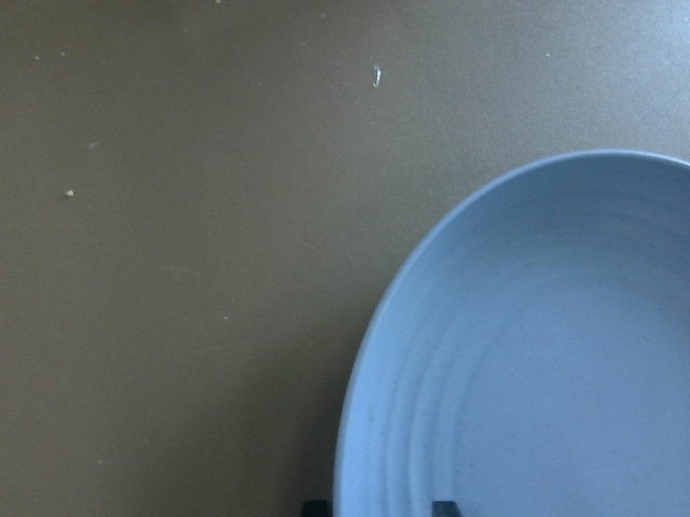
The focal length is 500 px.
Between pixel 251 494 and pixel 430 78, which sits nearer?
pixel 251 494

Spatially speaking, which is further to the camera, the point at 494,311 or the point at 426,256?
the point at 494,311

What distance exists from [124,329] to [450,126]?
0.145 metres

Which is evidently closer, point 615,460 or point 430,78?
point 615,460

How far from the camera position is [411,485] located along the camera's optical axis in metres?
0.158

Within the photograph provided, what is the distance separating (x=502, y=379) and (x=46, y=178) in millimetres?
170

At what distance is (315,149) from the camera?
0.622 feet

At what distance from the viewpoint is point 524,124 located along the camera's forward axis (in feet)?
0.708

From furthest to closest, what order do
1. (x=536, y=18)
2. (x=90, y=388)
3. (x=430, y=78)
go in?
(x=536, y=18)
(x=430, y=78)
(x=90, y=388)

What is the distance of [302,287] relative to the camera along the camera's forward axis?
0.573ft

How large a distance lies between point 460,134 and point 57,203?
0.498 feet

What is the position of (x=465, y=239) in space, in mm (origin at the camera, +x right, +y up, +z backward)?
(40, 7, -170)

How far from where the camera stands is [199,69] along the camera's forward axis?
0.187 meters

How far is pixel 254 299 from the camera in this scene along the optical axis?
6.67 inches

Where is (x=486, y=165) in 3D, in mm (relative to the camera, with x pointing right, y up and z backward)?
(58, 39, -206)

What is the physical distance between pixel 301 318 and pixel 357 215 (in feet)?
0.144

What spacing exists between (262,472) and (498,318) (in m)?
0.097

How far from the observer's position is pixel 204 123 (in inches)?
7.17

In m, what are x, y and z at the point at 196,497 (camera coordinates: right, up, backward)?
(-0.045, -0.071, -0.150)

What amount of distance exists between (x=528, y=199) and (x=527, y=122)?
0.057 m

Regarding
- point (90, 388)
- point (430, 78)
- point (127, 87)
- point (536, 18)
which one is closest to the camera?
point (90, 388)

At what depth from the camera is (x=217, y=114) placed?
0.604 ft

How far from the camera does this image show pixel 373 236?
7.31 inches
